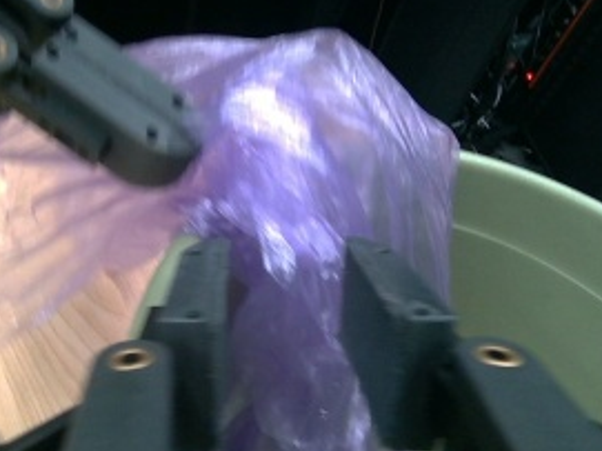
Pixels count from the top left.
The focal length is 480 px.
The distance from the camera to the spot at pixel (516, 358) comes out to seven centimetres.
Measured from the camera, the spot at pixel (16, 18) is eleven centimetres away.
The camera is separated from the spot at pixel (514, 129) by two hundred five centimetres.
